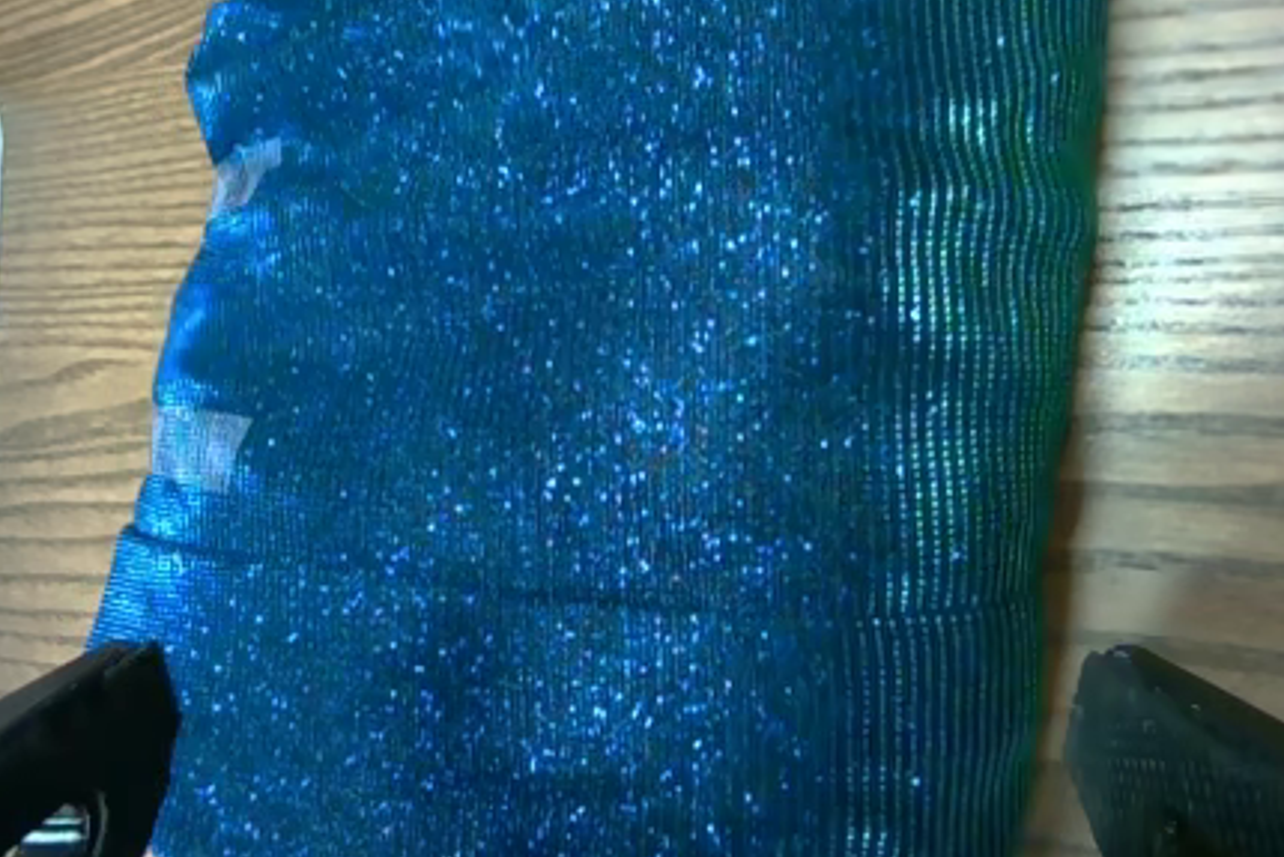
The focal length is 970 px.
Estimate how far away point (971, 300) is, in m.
0.116
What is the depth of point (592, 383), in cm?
12.5
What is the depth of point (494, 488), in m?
0.129
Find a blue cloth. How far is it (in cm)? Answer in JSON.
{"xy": [580, 565], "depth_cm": 12.2}
